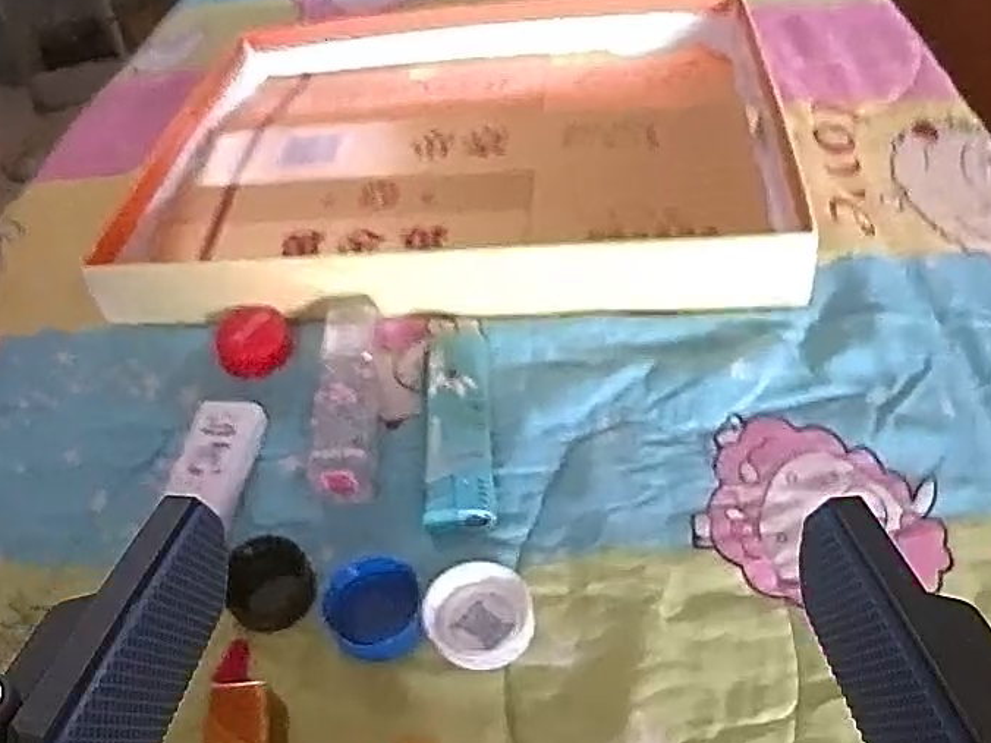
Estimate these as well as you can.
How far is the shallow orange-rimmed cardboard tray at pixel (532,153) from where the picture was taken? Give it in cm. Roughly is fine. The shallow orange-rimmed cardboard tray at pixel (532,153) has a depth from the camera of 42 cm.
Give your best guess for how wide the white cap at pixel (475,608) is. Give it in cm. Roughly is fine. The real width of the white cap at pixel (475,608) is roughly 3 cm.
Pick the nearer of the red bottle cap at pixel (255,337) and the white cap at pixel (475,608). Comparing the red bottle cap at pixel (255,337) and the white cap at pixel (475,608), the smaller distance from the camera belongs to the white cap.
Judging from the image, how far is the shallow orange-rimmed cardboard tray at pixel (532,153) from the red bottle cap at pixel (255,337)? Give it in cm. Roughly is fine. The direct distance between the shallow orange-rimmed cardboard tray at pixel (532,153) and the red bottle cap at pixel (255,337) works out to 16 cm.
